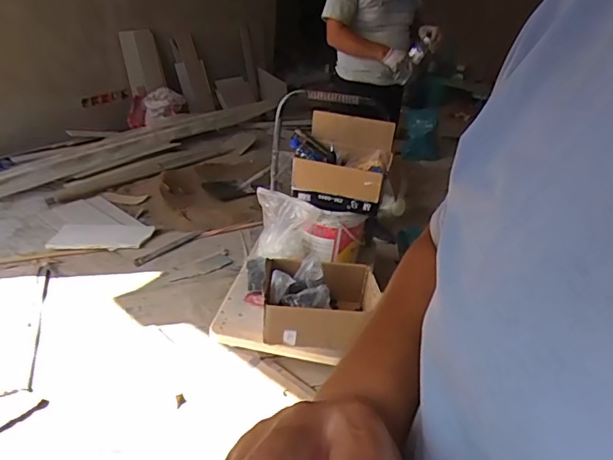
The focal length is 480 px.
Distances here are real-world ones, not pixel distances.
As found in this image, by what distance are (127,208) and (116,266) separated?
48.5 cm

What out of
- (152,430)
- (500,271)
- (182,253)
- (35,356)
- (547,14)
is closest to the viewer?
(500,271)

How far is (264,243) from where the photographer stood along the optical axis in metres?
1.967

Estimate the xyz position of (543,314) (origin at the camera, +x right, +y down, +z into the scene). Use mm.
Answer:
(85, 30, 173)

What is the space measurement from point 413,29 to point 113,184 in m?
1.795

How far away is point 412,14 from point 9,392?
218.1cm

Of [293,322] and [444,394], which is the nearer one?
[444,394]

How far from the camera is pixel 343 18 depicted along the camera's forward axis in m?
2.051

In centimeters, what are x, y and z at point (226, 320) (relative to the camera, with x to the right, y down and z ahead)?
(-28.8, 32.5, 172.4)

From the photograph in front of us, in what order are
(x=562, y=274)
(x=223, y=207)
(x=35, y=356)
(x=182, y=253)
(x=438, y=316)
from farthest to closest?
(x=223, y=207) > (x=182, y=253) > (x=35, y=356) > (x=438, y=316) > (x=562, y=274)

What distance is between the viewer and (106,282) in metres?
2.064

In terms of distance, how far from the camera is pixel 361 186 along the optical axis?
1.851 meters

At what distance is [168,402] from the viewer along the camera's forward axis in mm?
1608

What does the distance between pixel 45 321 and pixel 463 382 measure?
1.997 meters

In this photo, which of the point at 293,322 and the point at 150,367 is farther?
the point at 150,367

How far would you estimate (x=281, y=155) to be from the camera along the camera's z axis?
203.0cm

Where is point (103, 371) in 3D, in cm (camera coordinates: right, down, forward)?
(-71.5, 49.8, 168.7)

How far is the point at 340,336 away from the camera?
154.0 centimetres

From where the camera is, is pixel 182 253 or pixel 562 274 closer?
pixel 562 274

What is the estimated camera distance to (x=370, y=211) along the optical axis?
185.0cm

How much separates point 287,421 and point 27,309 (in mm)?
2028

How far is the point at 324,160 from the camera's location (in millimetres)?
1891

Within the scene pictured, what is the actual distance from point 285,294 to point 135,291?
77.9cm
